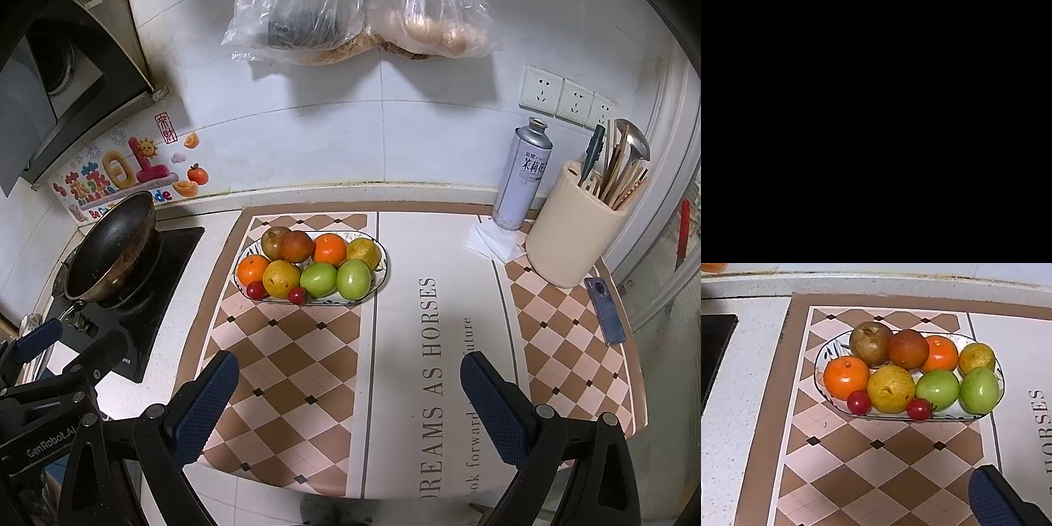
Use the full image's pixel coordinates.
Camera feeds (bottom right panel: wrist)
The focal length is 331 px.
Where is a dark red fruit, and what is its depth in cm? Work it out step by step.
Pixel: (908, 351)
Endpoints: (889, 341), (927, 357)
Size in the image = √((927 - 889)² + (357 - 341)²) = 41 px
Real size ≈ 5.5 cm
Distance = focal length × real size / size in the image = 331 × 5.5 / 41 = 44.4 cm
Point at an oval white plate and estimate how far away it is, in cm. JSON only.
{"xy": [949, 414], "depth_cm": 43.2}
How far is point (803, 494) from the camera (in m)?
0.386
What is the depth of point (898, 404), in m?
0.404
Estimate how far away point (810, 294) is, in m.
0.624
